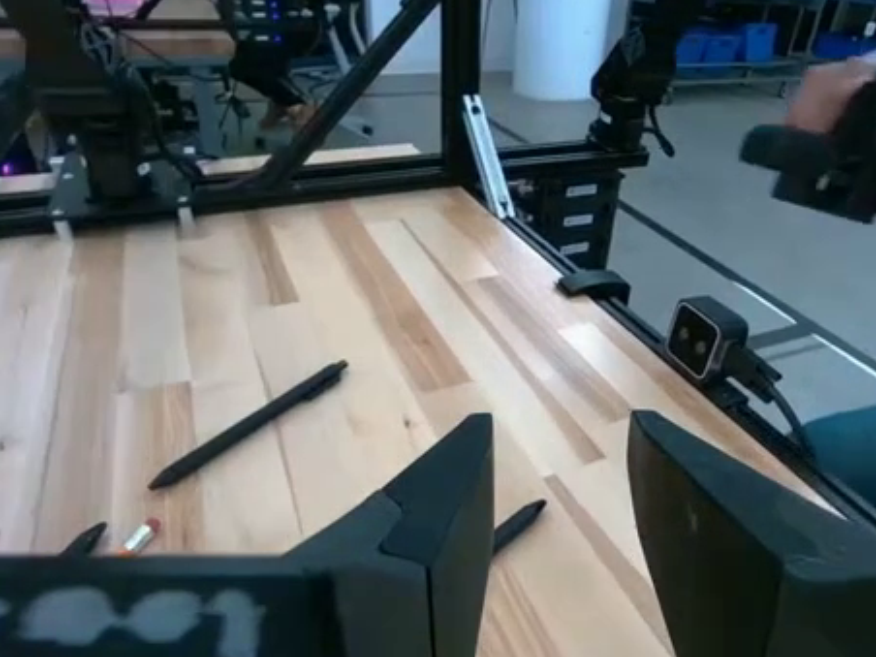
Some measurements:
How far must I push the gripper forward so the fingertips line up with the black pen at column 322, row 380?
28.9 centimeters or so.
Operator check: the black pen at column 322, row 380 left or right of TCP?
From what I can see, left.
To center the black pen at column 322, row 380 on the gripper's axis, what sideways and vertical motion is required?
You'd move 13.7 centimeters to the left and 12.0 centimeters down.
